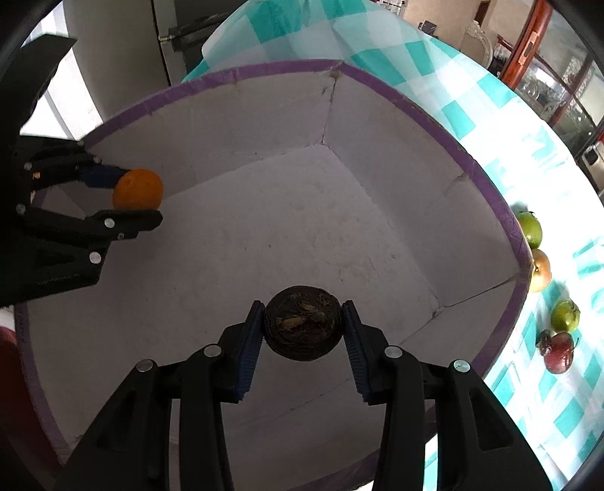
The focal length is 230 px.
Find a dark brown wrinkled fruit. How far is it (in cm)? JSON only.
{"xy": [303, 320], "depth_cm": 10.1}
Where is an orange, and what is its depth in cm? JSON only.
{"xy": [138, 188], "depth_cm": 12.8}
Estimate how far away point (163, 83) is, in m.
0.354
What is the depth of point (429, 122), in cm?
14.2
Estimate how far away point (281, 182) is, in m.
0.239
